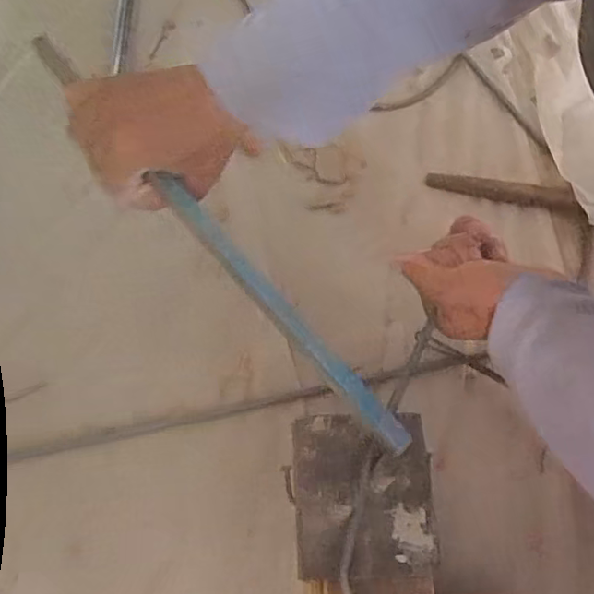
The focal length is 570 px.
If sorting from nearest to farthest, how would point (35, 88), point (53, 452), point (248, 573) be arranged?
point (248, 573) < point (53, 452) < point (35, 88)

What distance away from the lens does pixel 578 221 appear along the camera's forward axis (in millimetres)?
522

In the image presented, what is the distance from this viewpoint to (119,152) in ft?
1.17

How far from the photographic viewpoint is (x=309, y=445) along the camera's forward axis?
346 mm

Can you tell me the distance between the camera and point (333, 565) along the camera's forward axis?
1.043 feet

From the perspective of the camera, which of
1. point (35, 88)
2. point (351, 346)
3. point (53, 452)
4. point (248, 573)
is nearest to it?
point (248, 573)

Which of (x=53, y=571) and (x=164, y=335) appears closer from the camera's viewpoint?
(x=53, y=571)

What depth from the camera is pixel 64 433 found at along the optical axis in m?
0.44

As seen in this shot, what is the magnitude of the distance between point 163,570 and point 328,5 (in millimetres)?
387

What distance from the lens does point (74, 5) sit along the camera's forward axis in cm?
68.2

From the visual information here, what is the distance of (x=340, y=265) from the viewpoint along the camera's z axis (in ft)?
1.73

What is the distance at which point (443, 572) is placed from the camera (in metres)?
0.41

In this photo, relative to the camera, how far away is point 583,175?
0.53 m

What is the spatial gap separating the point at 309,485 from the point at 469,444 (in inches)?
6.38

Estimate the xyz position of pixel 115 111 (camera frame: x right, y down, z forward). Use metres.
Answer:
(-0.112, -0.115, 0.351)

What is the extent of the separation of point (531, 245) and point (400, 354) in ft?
0.55

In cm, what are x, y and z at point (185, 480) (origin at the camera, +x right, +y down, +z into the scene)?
(-8.4, 13.8, 42.8)

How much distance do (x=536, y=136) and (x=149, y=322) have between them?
0.44 meters

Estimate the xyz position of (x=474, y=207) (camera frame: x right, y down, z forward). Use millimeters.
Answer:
(175, -89, 559)

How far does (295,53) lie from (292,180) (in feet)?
0.72

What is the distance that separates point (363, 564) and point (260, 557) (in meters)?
0.10

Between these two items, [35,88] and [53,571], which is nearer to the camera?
[53,571]
